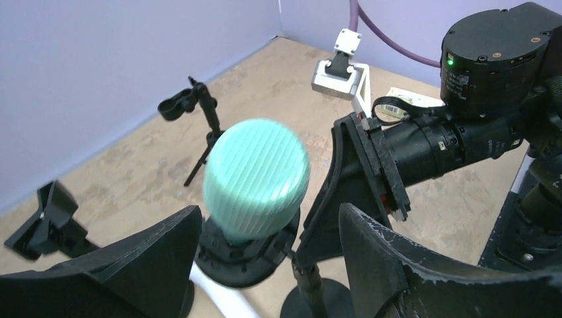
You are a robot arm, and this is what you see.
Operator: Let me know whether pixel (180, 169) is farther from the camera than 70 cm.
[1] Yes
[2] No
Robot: 2
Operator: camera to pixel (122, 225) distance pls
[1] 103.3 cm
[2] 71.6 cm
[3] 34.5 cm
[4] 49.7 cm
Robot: 4
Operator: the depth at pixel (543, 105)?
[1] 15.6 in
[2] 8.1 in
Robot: 2
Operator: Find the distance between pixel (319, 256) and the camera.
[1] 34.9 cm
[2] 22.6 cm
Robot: 2
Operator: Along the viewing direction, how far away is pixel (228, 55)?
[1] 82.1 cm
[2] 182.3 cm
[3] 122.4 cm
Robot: 1
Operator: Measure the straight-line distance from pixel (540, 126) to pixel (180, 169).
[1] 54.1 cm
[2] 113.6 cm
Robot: 1
